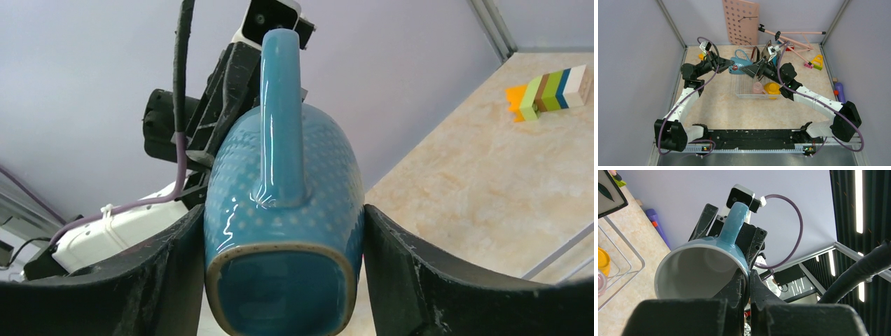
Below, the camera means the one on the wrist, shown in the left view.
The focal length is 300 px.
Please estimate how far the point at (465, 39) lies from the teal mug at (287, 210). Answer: ~79.6 centimetres
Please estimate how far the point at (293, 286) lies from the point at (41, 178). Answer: ~76.5 centimetres
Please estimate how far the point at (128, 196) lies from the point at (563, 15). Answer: ~95.2 centimetres
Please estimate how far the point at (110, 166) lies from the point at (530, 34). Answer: ~95.1 centimetres
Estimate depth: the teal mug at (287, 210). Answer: 9.8 centimetres.
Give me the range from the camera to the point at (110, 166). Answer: Roughly 65.6 centimetres from the viewpoint.
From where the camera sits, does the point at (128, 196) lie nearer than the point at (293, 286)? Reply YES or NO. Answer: NO.
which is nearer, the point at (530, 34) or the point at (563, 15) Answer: It looks like the point at (563, 15) is nearer.
